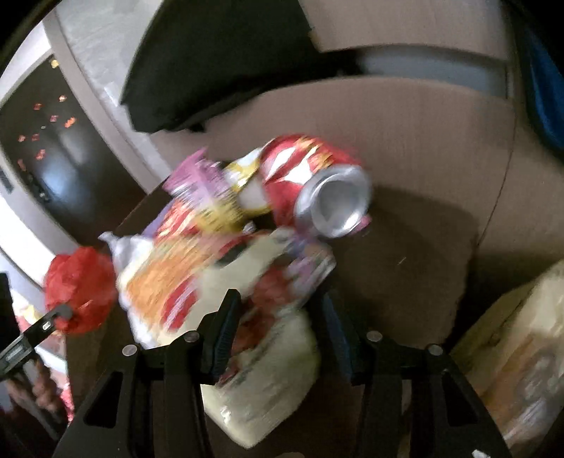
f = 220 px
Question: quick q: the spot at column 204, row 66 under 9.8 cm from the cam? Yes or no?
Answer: No.

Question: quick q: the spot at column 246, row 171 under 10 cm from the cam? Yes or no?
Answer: No.

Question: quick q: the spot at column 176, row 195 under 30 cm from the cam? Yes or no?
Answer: Yes.

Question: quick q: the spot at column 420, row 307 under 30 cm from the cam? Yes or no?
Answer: Yes.

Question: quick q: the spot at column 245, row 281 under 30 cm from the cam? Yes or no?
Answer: Yes.

